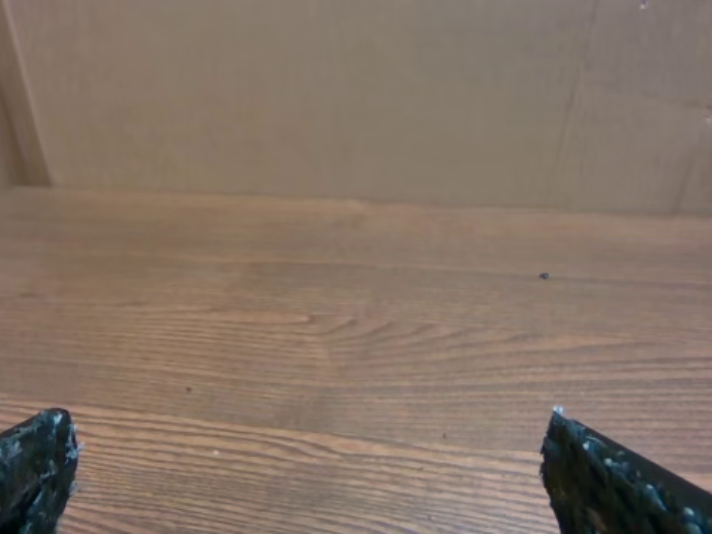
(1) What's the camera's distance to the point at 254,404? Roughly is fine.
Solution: Close to 32 cm.
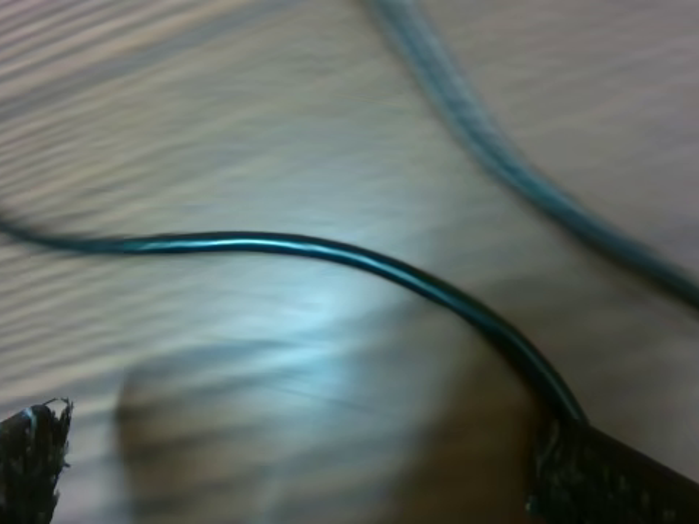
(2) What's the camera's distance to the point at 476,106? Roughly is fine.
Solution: Close to 11 cm.
